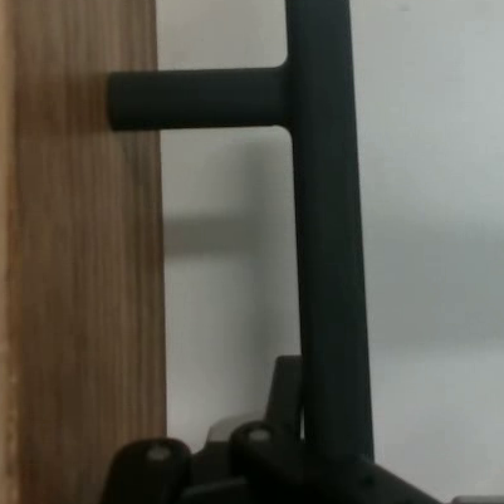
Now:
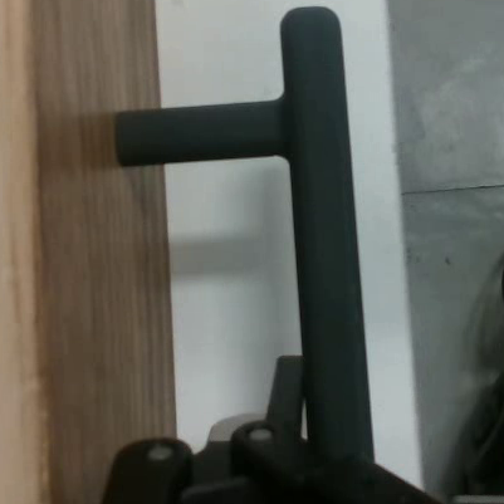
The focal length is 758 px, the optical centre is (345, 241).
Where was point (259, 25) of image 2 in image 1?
out of view
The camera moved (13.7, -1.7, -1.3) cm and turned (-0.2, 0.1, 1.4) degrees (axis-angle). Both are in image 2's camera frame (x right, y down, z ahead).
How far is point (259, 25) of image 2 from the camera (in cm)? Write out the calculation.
In image 1: out of view, so can't triangulate
Estimated depth ~ 25.9 cm
